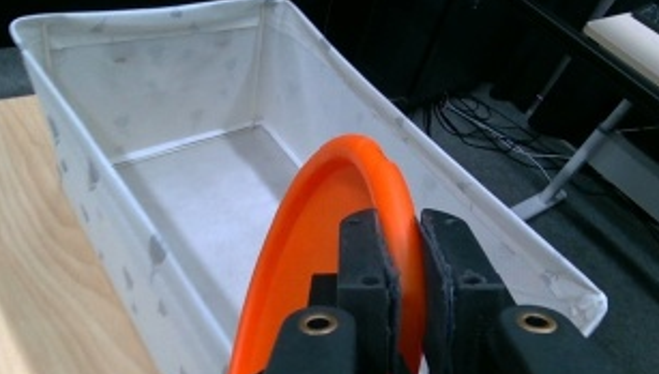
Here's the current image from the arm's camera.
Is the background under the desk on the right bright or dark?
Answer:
Mostly dark
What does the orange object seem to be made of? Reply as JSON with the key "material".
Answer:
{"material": "plastic"}
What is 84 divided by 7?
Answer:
84 divided by 7 is 12.
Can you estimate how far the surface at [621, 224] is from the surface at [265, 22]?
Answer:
I get 183.7 cm.
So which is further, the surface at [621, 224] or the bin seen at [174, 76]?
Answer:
The surface at [621, 224], I'd say.
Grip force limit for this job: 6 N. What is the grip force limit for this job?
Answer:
The grip force limit is 6 N.
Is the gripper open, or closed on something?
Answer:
Closed on an orange object
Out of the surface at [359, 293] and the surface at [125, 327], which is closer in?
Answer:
Going with the surface at [359, 293].
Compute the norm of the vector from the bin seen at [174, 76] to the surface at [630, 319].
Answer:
That's roughly 165.3 cm.
